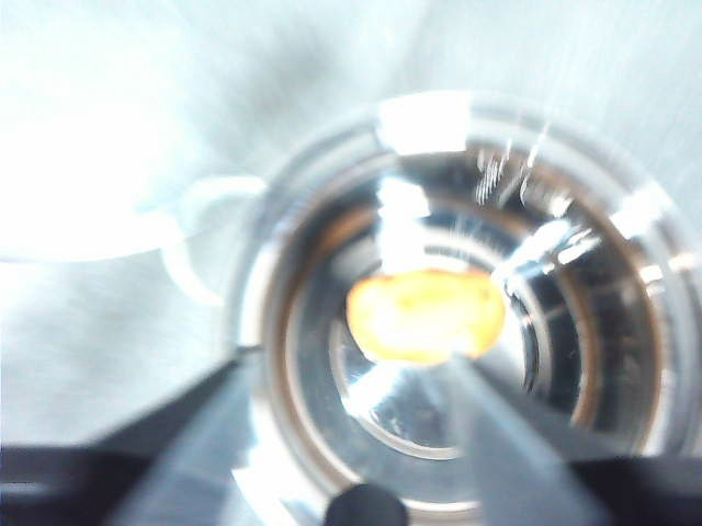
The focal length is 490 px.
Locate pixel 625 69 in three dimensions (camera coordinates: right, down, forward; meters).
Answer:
(0.221, -0.160, 0.413)

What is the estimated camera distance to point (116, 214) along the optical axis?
38.5cm

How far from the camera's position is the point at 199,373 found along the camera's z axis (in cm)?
35.8

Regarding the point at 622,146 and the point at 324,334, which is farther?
the point at 622,146

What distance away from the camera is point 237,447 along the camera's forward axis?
80mm

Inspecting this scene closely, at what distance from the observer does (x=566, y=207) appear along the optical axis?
28.7cm

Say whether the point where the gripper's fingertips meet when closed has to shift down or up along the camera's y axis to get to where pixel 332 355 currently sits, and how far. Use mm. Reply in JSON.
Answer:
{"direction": "down", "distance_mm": 35}

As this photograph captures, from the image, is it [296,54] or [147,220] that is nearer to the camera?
[147,220]

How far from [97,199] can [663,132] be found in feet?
1.490

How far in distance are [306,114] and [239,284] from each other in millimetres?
204

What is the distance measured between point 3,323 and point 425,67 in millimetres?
383

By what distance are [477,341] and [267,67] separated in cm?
28.9

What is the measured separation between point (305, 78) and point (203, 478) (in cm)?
38.9

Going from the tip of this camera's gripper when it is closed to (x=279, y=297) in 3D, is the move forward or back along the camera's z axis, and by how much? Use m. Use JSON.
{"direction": "forward", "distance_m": 0.139}

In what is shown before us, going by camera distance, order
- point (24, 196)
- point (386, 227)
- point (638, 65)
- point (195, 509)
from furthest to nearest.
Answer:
1. point (638, 65)
2. point (24, 196)
3. point (386, 227)
4. point (195, 509)

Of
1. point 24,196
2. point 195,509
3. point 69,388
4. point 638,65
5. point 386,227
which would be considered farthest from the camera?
point 638,65

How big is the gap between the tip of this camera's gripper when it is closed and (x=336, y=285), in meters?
0.181

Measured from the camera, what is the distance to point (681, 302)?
0.244m

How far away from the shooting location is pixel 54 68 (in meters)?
0.413

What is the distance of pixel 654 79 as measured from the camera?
1.350ft

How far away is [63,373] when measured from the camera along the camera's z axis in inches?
14.06

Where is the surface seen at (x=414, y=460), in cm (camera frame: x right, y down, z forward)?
(3.3, 12.2, 30.4)

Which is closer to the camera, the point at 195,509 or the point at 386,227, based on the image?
the point at 195,509

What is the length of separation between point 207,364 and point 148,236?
11.0 cm

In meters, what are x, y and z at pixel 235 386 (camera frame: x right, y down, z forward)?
(-0.022, 0.022, 0.088)

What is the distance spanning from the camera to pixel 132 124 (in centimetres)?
40.2

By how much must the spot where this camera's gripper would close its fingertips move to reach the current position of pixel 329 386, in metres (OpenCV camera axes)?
(-0.019, 0.053, 0.180)
